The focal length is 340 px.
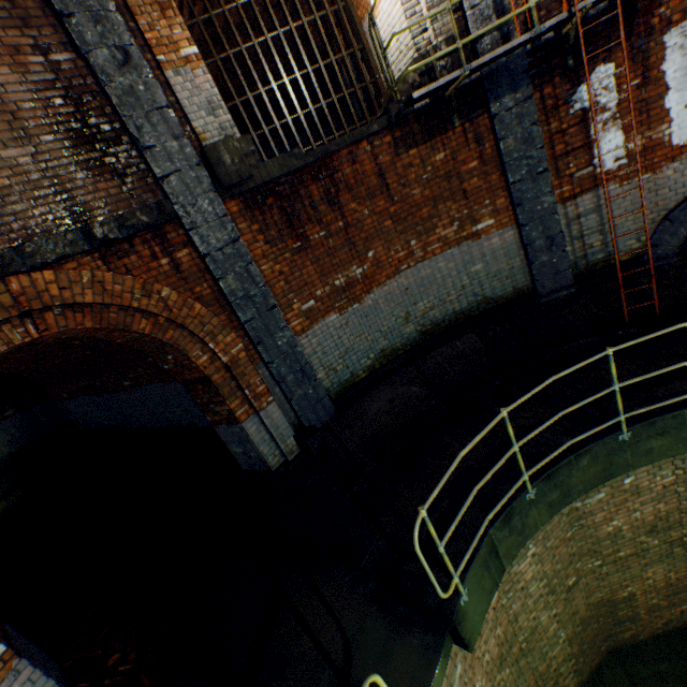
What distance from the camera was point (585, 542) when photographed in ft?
17.4

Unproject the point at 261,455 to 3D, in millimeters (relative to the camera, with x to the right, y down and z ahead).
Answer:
(-1429, 1952, 5977)

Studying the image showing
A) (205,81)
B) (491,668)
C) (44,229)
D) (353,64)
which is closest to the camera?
(44,229)

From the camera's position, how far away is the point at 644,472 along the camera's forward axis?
491cm

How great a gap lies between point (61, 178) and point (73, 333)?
1.91m

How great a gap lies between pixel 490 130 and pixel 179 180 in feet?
17.3

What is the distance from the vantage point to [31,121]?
403cm

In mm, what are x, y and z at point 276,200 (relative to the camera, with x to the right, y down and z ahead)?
(-1123, -2399, 5750)

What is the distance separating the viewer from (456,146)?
243 inches

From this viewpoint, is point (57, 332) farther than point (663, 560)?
No

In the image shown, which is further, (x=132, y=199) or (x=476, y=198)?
(x=476, y=198)

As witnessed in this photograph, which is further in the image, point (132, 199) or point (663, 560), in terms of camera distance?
point (663, 560)

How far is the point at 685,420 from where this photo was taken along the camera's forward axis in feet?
13.9

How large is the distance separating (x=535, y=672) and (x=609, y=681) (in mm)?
2670

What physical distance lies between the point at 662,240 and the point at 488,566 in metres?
6.38

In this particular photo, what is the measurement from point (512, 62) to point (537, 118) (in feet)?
3.10

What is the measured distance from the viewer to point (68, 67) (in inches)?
167

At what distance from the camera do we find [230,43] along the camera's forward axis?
1066 centimetres

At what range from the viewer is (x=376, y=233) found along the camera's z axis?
646cm

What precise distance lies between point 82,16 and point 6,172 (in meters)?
2.15

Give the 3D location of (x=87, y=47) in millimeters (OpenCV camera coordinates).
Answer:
(-3136, -3622, 4207)

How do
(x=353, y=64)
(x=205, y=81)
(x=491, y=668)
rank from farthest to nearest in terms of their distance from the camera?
(x=353, y=64), (x=205, y=81), (x=491, y=668)

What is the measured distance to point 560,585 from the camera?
17.4 ft
